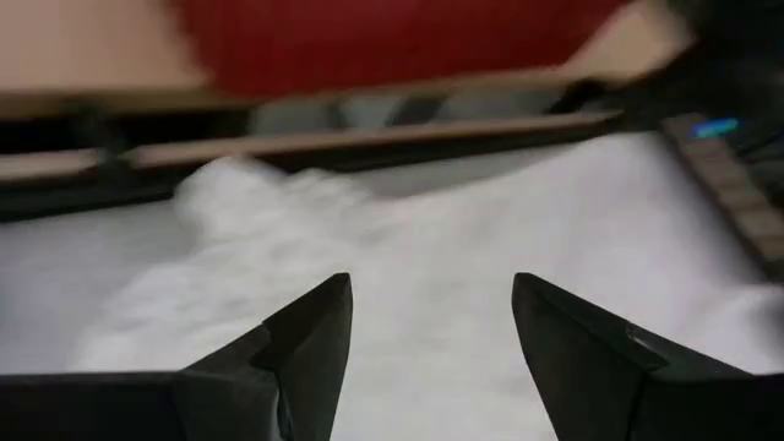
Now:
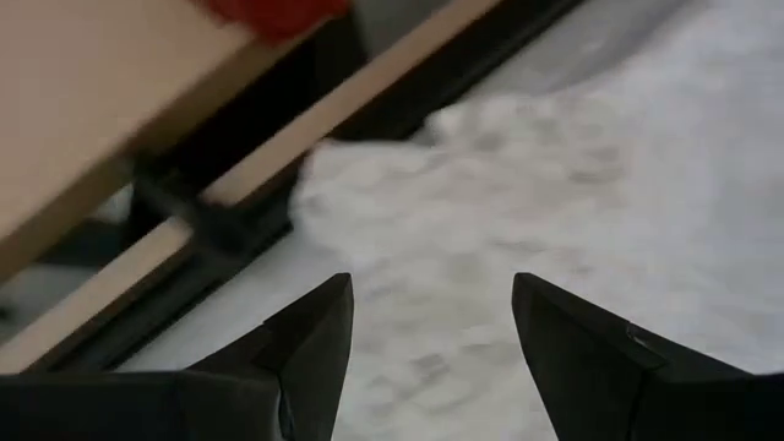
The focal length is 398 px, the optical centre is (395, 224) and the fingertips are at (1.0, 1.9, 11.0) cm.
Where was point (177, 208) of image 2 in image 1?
[102, 146]
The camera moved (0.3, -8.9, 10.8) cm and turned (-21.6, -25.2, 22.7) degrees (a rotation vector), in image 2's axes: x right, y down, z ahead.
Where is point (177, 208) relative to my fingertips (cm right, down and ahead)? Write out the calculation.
In image 1: (102, 146)
Lens distortion: small
Without the rotation = (102, 146) rotated by (21.6, 25.2, -22.7) degrees = (267, 88)
Shift in y = 88 - 208 = -120 px
Pixels from centre = 88 - 224 = -136 px
Depth = (focal length * move down - pixels from centre * move ahead) / shift = (398 * (-8.9) - (-136) * 10.8) / (-120) = (-3542.2 - (-1468.8)) / (-120) = -2073.4 / (-120) = 17.3 cm
Right of the camera = (x - centre x) * depth / focal length = (177 - 395) * 17.3 / 398 = -9.5 cm
Down from the camera = (y - centre y) * depth / focal length = (208 - 224) * 17.3 / 398 = -0.7 cm
From the fingertips = (right, down, depth) - fingertips = (-9.5, -0.7, 17.3) - (1.0, 1.9, 11.0) = (-10.5, -2.6, 6.3) cm
Is that point where the fingertips would close? no
